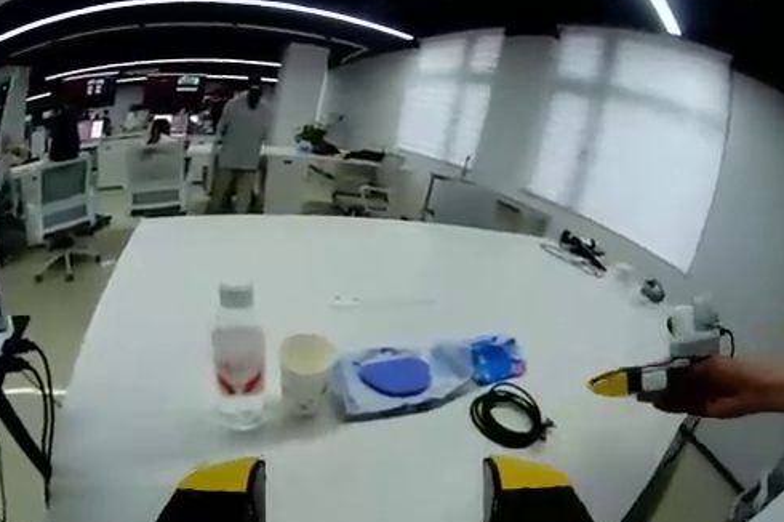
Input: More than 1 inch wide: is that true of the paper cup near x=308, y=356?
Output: yes
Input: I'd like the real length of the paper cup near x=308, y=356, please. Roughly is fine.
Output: about 4 inches
